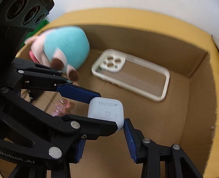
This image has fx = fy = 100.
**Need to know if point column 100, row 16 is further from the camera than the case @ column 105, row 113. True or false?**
true

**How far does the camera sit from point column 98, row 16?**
42.8 centimeters

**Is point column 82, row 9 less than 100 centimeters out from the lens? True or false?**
true

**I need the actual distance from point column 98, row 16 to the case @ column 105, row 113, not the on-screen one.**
50.7 centimeters

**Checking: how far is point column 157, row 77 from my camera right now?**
18.4 centimeters

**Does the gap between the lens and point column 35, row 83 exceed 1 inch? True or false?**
true

